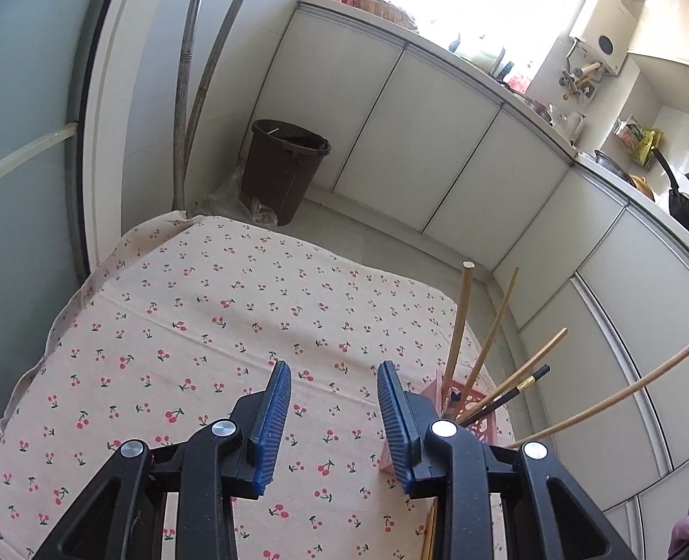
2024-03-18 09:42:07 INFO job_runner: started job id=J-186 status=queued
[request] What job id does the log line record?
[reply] J-186
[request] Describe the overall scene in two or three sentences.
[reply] A gripper with black arms and blue-tipped jaws is open above a table covered in a pale cloth with a small red cherry print. A pink openwork holder with several sticks in it stands on the right side of the table. Behind it is a kitchen with white cabinets, a cluttered counter and a dark brown bin on the floor.
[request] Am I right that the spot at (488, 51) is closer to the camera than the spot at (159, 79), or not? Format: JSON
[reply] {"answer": false}
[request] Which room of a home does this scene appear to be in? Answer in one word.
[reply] Kitchen
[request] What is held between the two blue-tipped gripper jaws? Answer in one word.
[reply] Nothing
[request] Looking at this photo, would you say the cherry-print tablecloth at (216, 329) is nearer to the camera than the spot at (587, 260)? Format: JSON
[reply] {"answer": true}
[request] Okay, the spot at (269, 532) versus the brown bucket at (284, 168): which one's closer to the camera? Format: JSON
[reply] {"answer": "spot at (269, 532)"}
